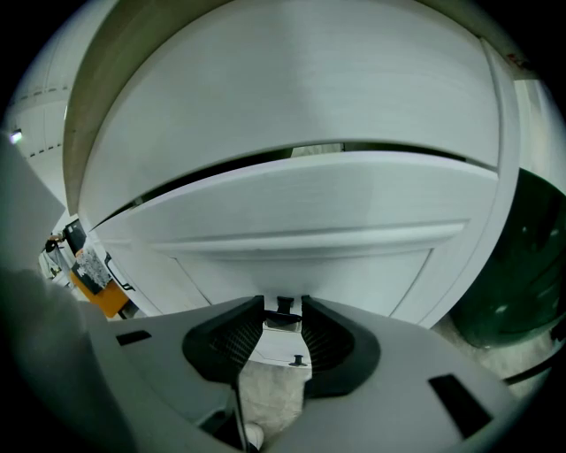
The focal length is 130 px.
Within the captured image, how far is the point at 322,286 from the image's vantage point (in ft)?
0.318

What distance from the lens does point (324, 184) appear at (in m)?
0.059

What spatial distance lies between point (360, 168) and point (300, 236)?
4.7 centimetres

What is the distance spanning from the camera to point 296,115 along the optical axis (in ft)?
0.136

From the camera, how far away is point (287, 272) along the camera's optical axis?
9.6 centimetres

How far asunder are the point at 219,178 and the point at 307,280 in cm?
9.4

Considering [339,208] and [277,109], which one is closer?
[277,109]

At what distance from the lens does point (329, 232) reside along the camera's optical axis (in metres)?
0.070

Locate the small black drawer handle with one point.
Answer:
(284, 306)

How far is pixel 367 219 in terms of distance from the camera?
0.063 m

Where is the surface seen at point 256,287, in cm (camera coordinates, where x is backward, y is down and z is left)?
(-10.6, 4.9, 2.4)

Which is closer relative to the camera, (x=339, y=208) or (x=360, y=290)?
(x=339, y=208)

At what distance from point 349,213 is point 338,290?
6.7 cm

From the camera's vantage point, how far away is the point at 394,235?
0.060 meters

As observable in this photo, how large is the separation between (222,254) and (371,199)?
0.344 feet

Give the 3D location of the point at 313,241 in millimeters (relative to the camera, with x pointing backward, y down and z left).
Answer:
(-75, 7, -17)

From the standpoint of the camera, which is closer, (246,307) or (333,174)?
(333,174)

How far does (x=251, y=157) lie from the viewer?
0.209 ft
